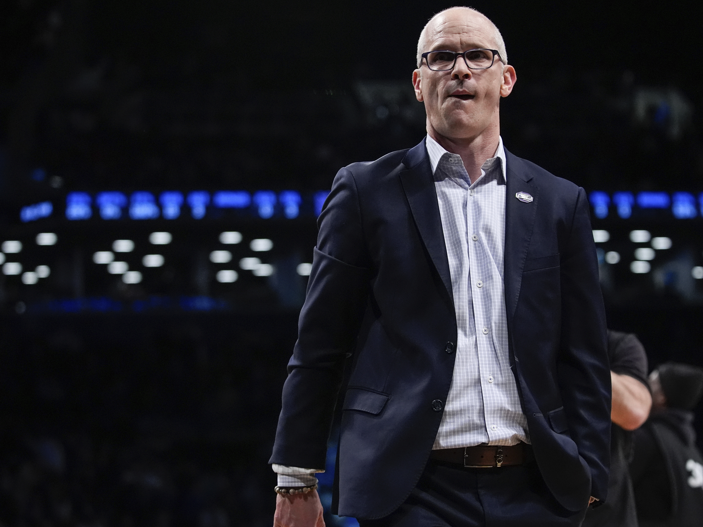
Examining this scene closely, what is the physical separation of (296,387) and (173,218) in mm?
21763

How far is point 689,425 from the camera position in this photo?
5239mm

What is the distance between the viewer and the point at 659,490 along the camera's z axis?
4.90 metres

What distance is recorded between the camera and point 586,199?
108 inches

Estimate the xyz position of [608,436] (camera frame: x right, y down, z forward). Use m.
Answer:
(0.61, 0.41, 2.57)

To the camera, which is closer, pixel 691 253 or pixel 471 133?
pixel 471 133

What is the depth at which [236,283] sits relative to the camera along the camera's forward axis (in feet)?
84.3

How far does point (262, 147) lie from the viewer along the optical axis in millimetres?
25621

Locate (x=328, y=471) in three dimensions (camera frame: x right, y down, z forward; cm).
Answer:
(-44, 401, 2080)

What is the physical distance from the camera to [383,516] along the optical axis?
2.38 metres

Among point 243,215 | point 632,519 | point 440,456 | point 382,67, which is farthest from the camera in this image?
point 382,67

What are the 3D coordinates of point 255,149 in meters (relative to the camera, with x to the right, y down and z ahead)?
(-2.27, -2.69, 25.54)

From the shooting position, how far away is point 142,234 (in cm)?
2436

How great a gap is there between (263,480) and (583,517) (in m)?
17.4

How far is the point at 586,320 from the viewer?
8.48 ft

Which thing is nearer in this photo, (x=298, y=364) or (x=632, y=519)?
(x=298, y=364)

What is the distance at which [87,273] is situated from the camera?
25.3m

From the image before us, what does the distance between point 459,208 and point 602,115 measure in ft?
85.0

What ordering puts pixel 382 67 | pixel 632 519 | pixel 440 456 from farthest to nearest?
pixel 382 67 → pixel 632 519 → pixel 440 456

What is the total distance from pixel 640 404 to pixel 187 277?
71.9ft

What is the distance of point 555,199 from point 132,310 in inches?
868

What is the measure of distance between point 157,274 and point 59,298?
2258 millimetres

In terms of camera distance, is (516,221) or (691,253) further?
(691,253)
